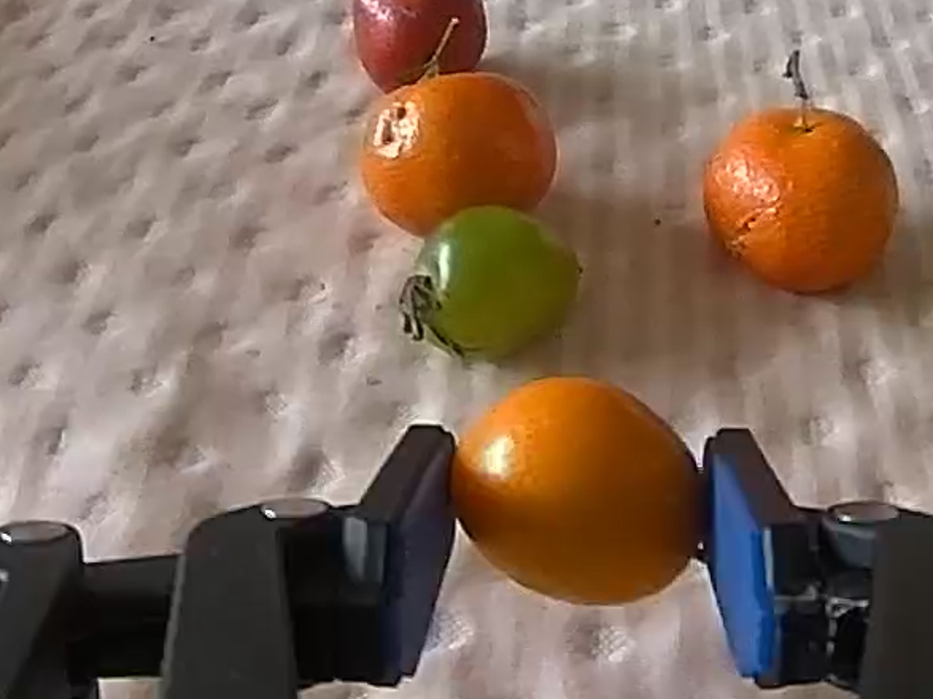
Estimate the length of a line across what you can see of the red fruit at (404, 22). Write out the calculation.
Physical size ~ 3.3 cm
Edge pixels: (351, 36), (482, 2)
Apparent size = sqrt((482 - 351)**2 + (36 - 2)**2) = 135 px
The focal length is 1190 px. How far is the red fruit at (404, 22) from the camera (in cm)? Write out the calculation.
Distance from the camera = focal length * physical size / apparent size = 1190 * 3.3 / 135 = 29.1 cm
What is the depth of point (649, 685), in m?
0.171
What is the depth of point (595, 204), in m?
0.263
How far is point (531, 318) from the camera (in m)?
0.218
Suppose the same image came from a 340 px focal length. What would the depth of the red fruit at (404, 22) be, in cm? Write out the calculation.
Distance from the camera = focal length * physical size / apparent size = 340 * 3.3 / 135 = 8.3 cm
